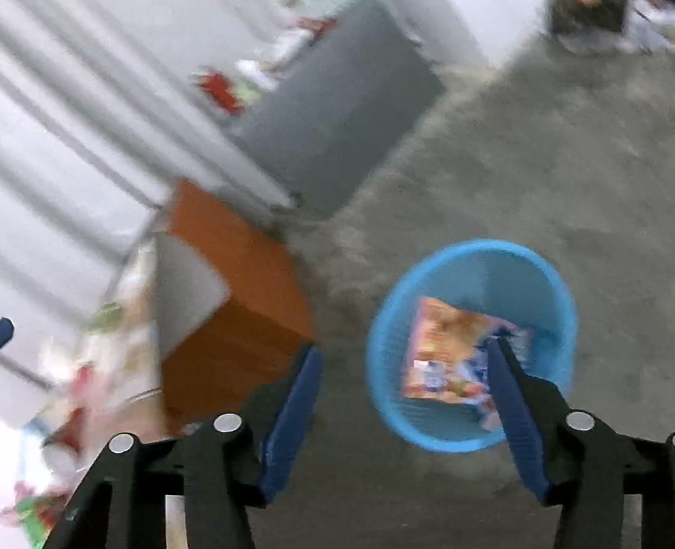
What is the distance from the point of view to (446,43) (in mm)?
989

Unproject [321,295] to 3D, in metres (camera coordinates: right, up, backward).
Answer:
(-0.042, -0.055, -0.990)

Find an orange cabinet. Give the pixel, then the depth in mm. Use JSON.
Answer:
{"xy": [232, 297], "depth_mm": 736}

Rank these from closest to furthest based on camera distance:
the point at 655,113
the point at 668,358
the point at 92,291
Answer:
1. the point at 668,358
2. the point at 655,113
3. the point at 92,291

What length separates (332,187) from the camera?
1.08m

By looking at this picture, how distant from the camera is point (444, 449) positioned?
36.2 cm

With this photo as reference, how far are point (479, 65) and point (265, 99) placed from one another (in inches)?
26.50

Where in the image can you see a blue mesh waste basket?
[389, 327]

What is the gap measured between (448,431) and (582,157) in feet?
1.95

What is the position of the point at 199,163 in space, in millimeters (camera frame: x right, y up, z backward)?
(-464, 353, -1140)

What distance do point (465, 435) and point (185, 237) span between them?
64.9 cm

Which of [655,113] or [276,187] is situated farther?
[276,187]

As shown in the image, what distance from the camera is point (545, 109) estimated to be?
73.7 cm

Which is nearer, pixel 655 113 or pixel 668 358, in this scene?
pixel 668 358

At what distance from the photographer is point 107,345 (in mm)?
516

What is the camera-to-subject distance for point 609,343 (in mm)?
446

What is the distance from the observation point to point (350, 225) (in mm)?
1045

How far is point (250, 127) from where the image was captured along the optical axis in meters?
0.91

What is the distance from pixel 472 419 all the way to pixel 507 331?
6.18 inches
